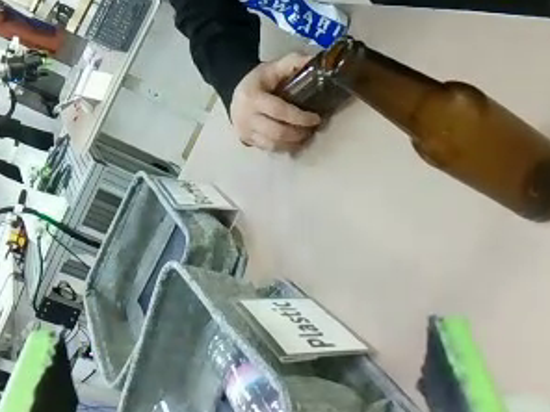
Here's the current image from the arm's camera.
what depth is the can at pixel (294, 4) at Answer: 74.6 cm
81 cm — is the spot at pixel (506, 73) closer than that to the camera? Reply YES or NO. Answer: YES
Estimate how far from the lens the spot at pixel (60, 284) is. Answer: 250.7 cm
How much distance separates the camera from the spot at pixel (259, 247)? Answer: 75.9 cm
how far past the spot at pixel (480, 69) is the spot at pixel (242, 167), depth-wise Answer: 33.3 cm
